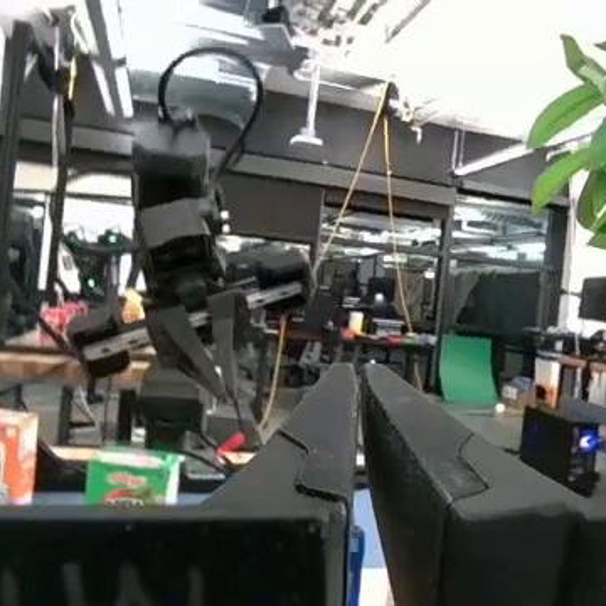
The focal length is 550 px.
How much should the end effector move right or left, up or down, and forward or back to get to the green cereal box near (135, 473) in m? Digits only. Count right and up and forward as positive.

(-0.171, -0.254, +0.303)

